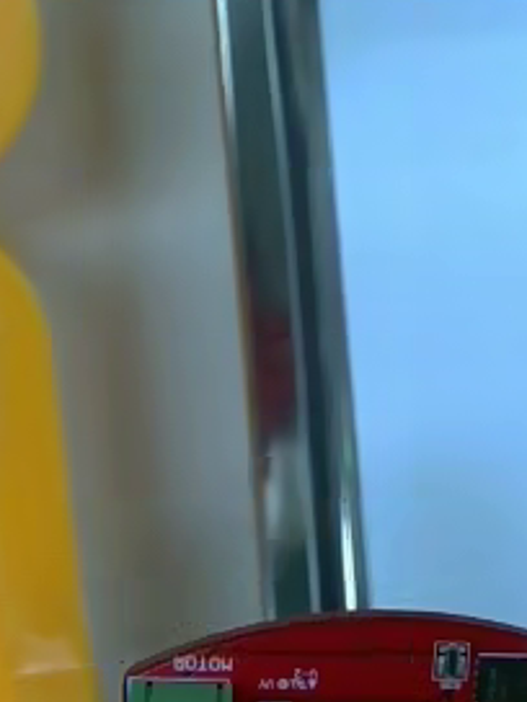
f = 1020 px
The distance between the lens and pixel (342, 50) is 245 mm.
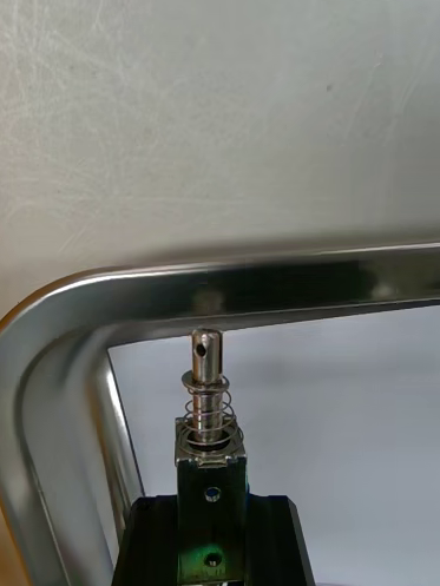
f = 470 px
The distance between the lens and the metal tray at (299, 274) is 91 mm.
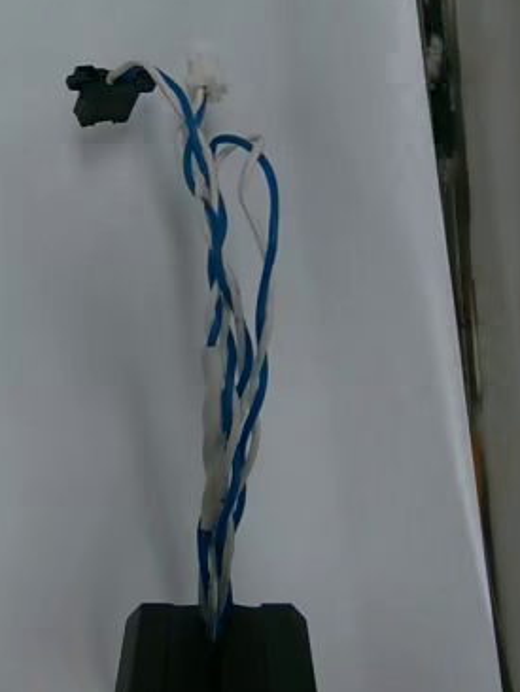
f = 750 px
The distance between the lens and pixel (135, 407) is 141 mm.
